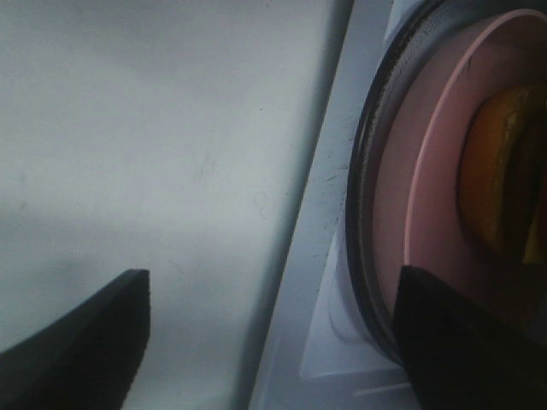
the surface at (70, 360) depth estimate (centimetres)	7.5
lens-to-pink plate located at (427, 170) distance (centimetres)	24.3
camera range to the dark-rimmed turntable located at (364, 221) (centimetres)	20.6
real distance the surface at (352, 104) to the dark-rimmed turntable located at (364, 221) (centimetres)	6.0
farther one between the surface at (352, 104) and the surface at (412, 288)	surface at (352, 104)
camera depth of the surface at (15, 71) (centimetres)	16.1
